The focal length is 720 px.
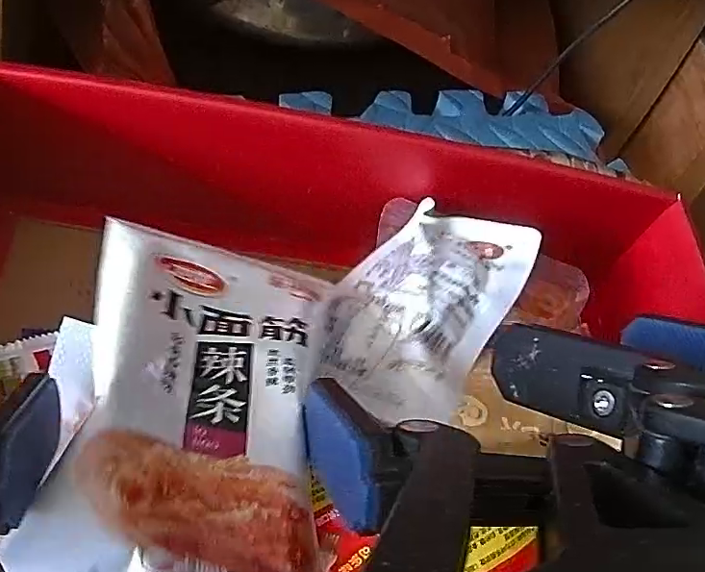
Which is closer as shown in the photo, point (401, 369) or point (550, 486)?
point (550, 486)

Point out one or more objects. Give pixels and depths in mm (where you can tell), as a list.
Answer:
- red box (189, 157): 245 mm
- white spicy-strip packet (204, 349)

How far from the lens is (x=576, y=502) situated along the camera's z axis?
0.288 ft

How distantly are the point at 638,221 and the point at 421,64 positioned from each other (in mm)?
177

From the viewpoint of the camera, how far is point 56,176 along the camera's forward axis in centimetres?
24.6

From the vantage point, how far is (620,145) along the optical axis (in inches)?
19.87

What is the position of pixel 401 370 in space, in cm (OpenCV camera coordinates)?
(1.5, 2.5, 21.1)

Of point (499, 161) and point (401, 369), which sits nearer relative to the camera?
point (401, 369)

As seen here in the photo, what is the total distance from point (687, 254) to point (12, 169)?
0.263m

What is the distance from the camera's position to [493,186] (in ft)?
0.870

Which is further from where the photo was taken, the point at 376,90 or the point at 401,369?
the point at 376,90

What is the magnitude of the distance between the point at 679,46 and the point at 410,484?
0.444 m

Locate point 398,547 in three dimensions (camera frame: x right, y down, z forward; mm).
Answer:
(6, 29, 78)

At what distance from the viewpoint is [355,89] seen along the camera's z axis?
0.378m

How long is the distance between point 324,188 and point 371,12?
0.140 m

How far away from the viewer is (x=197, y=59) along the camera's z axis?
0.363 metres

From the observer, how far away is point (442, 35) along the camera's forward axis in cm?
37.1

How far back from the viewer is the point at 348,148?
0.247 m
